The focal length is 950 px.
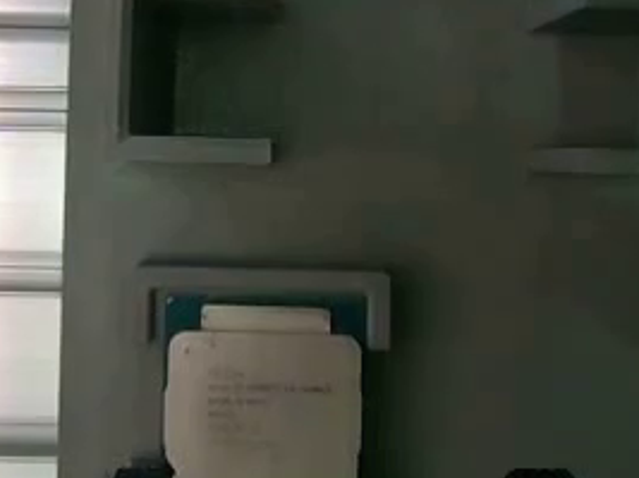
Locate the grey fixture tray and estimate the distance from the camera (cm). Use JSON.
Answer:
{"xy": [479, 223], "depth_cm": 22.5}

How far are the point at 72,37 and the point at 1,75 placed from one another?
2.2cm

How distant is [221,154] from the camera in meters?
0.182

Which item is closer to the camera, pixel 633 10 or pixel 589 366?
pixel 633 10

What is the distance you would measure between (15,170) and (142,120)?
0.165 ft

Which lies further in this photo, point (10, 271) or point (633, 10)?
point (10, 271)

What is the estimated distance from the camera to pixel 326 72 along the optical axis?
0.718ft

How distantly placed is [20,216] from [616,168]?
0.136 metres

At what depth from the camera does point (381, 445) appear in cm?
23.0

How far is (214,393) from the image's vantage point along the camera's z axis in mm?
211

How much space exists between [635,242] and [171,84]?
11.5 cm

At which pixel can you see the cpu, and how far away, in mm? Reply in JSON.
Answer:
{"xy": [262, 419], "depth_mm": 212}

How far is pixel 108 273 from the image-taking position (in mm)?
221

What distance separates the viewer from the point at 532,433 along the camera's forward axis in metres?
0.232

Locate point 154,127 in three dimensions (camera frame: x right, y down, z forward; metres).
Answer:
(-0.035, -0.024, 0.201)

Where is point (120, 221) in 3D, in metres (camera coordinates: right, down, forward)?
(-0.046, -0.004, 0.220)

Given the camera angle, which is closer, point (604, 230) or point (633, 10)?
point (633, 10)

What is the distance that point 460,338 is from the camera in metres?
0.228

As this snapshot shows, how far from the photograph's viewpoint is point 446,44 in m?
0.220
